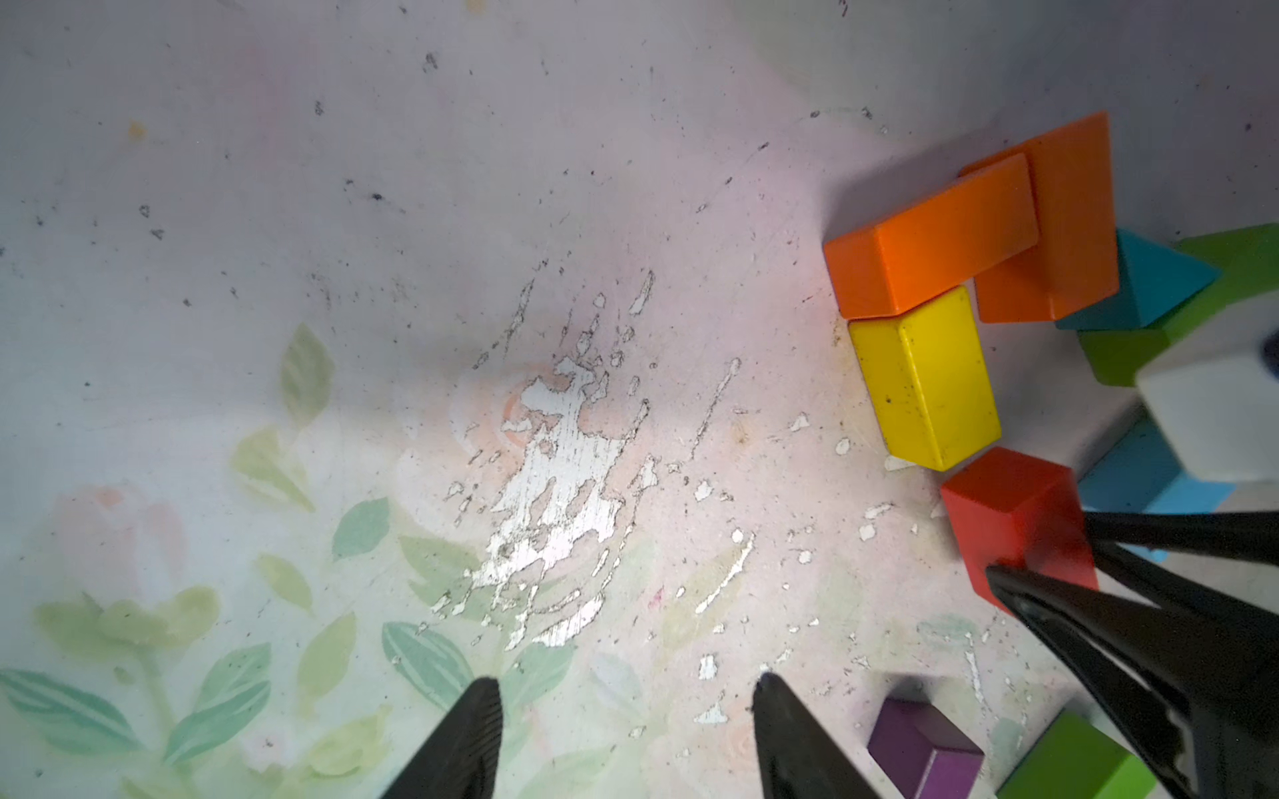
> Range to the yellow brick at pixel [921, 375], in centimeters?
Its depth is about 16.0 centimeters.
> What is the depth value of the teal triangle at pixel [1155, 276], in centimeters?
Roughly 16.7 centimeters from the viewpoint.
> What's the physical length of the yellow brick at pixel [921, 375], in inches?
Approximately 2.3 inches.
